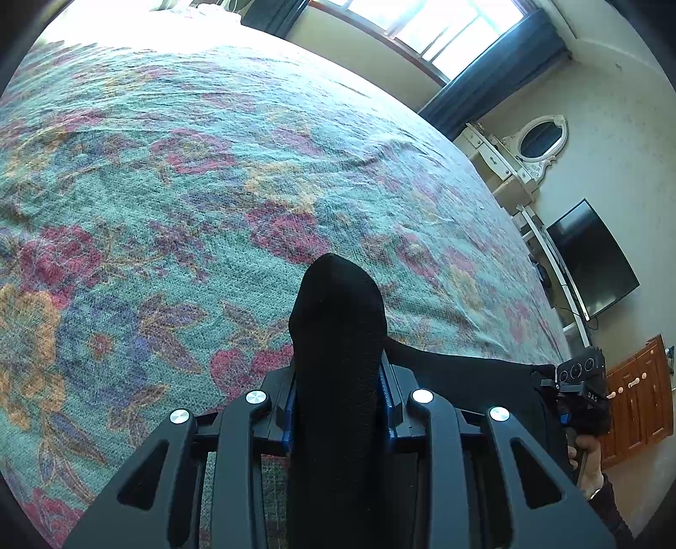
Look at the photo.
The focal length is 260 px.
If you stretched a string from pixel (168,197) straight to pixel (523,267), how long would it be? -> roughly 85.8 cm
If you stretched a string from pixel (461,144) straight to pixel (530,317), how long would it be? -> roughly 265.9 cm
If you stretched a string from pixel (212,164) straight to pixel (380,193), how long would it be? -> roughly 20.0 cm
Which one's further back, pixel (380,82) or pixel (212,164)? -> pixel (380,82)
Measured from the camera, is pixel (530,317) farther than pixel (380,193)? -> yes
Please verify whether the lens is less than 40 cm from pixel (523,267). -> no
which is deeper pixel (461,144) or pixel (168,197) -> pixel (461,144)
